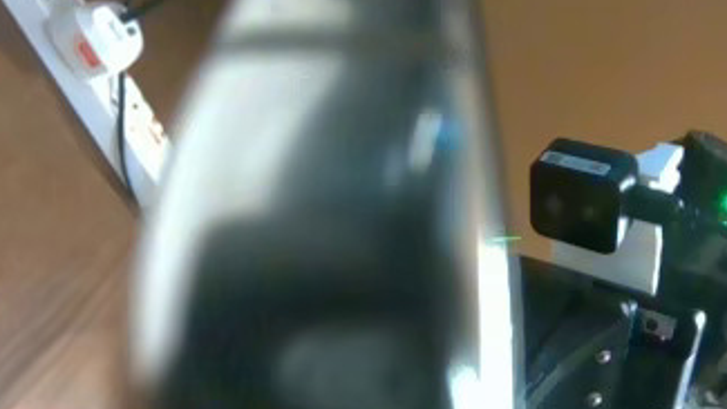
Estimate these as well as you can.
Prompt: Looking at this photo, what's the depth of the surface at (625, 177)? Tell me briefly.
Response: 0.302 m.

Prompt: Is the gap between the camera and the surface at (110, 309) smaller than 0.3 m? Return a boolean.
Response: false

Prompt: Compared to the surface at (352, 193), how much farther from the lens is the surface at (133, 188)? Tell me briefly.
Response: The surface at (133, 188) is 0.499 m farther back.

Prompt: How do the surface at (562, 309) and the surface at (14, 61) compare, which is closer to the camera? Tell me briefly.
Response: The surface at (562, 309) is the nearer one.

Prompt: Say the depth of the surface at (578, 273). Tell me briefly.
Response: About 0.331 m from the camera.

Prompt: Kindly provide the distance between the surface at (625, 177) and the surface at (110, 309). Tell me briefly.
Response: It comes to 0.357 m.

